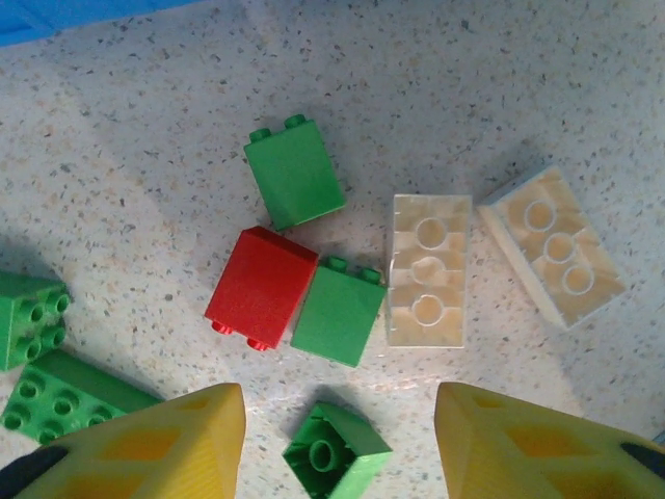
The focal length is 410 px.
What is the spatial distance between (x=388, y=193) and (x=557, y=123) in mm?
83

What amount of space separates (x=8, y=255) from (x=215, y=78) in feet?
0.414

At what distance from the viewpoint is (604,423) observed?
0.199 metres

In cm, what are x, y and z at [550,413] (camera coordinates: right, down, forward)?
(3.9, 2.9, 7.3)

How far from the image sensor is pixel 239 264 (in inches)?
6.17

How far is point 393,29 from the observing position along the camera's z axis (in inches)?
6.94

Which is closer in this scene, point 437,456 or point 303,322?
point 303,322

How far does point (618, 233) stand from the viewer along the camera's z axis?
0.188 metres

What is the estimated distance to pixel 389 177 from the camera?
18.4 cm

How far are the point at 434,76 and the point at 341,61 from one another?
0.042 metres

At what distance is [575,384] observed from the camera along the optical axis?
19.7cm

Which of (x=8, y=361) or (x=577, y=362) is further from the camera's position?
(x=577, y=362)

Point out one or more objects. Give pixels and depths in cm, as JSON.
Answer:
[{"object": "small green brick", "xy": [335, 454], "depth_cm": 17.6}]

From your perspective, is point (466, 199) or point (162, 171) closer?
point (466, 199)

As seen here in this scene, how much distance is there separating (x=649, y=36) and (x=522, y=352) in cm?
15.2

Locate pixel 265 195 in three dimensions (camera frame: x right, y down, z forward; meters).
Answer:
(-0.029, -0.024, 0.170)

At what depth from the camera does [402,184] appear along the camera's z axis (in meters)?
0.185

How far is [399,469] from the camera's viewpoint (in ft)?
0.660
